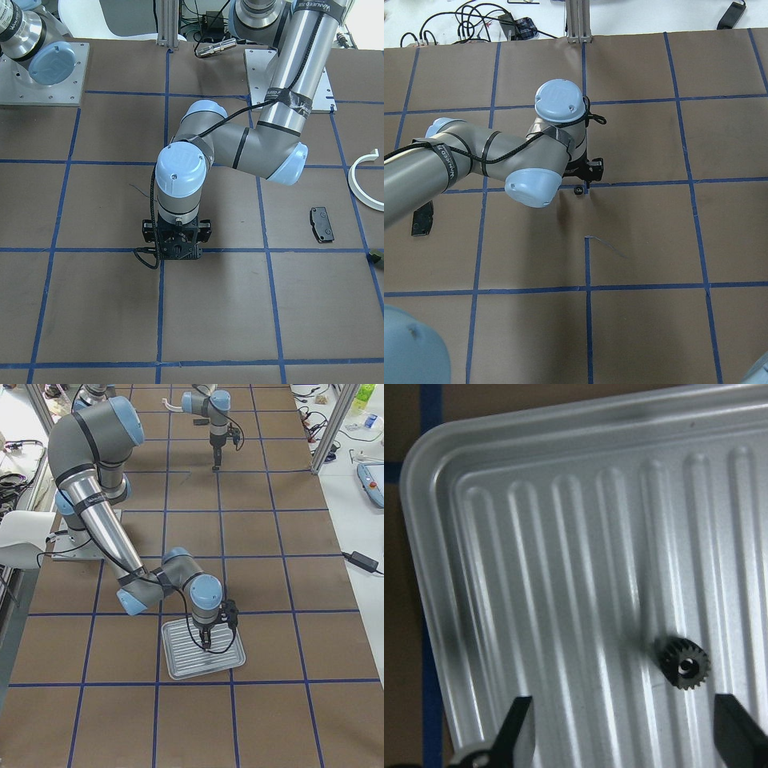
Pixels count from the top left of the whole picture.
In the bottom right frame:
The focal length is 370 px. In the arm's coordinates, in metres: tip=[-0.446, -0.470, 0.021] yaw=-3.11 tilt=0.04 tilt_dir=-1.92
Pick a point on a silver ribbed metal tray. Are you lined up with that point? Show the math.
Silver ribbed metal tray: at (419, 489)
Spot straight below the gripper: (618, 688)
Offset right in the picture ≈ -0.089 m
Offset up in the picture ≈ 0.098 m
Picture right, in the arm's axes = (cos(yaw), sin(yaw)) = (cos(-3.11), sin(-3.11)) = (-1.000, -0.032)
Picture up, in the arm's axes = (-sin(yaw), cos(yaw)) = (0.032, -1.000)
Move = offset right × picture right + offset up × picture up = -0.089 × (-1.000, -0.032) + 0.098 × (0.032, -1.000) = (0.092, -0.095) m
Goal = tip + move = (-0.446, -0.470) + (0.092, -0.095) = (-0.354, -0.565) m
Distance to move = √(0.092² + (-0.095)²) = 0.132 m
Lined up (within 0.02 m)? 0.132 ≥ 0.02, so no
